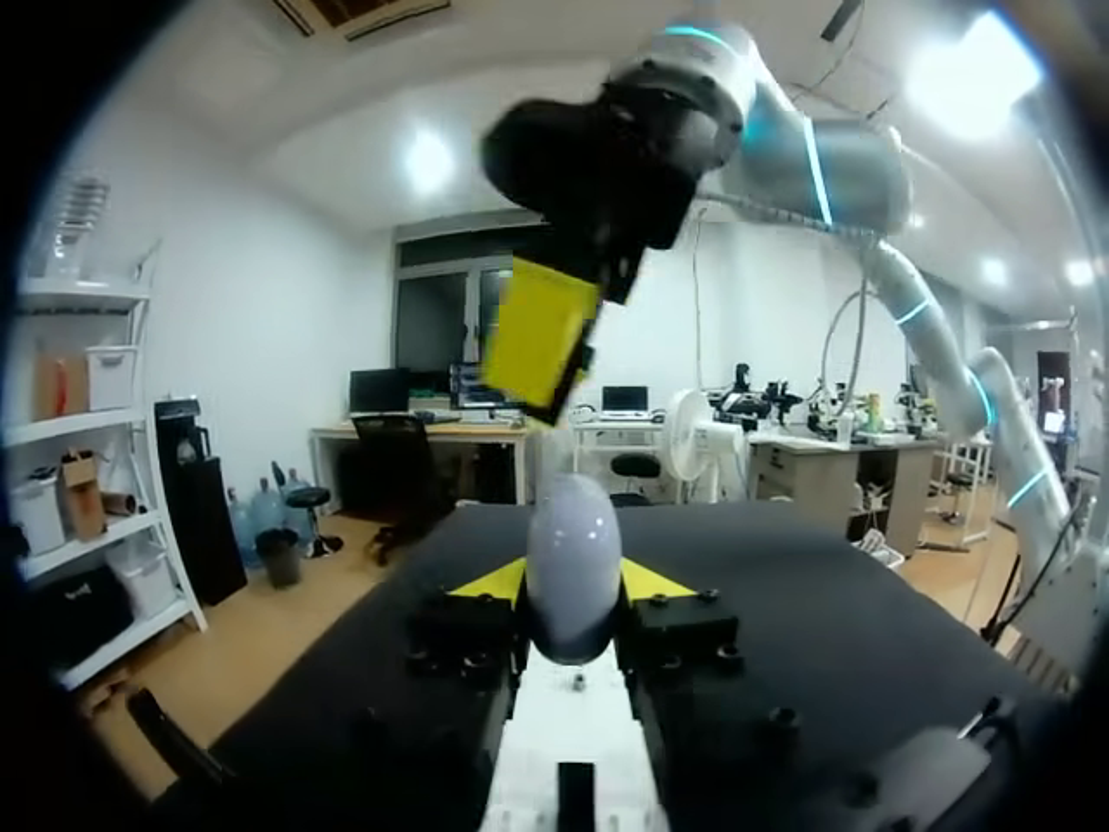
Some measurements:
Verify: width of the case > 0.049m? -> Nope.
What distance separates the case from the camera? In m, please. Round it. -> The camera is 0.09m from the case.
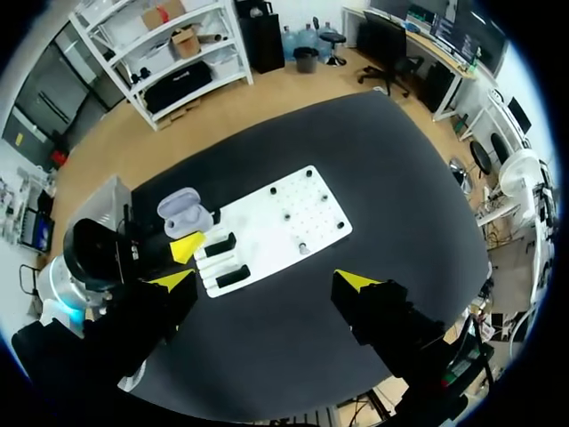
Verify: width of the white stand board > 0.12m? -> Yep.
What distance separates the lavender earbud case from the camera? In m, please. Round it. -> The camera is 0.18m from the lavender earbud case.
